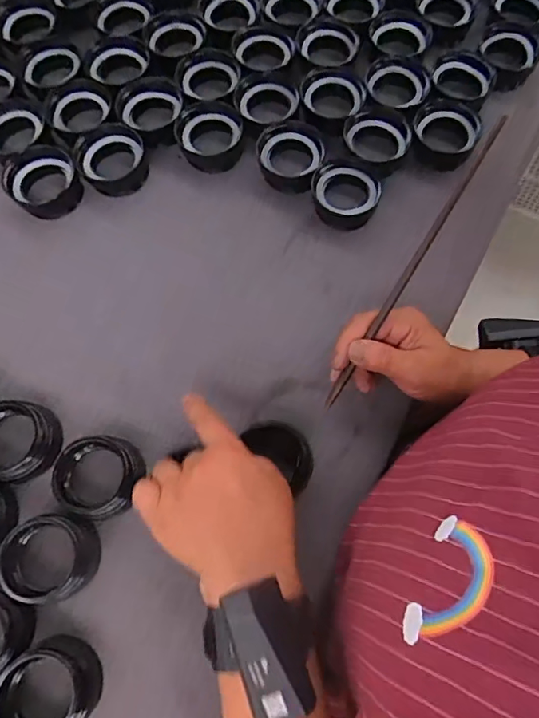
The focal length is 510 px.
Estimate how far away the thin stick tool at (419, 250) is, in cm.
37.8
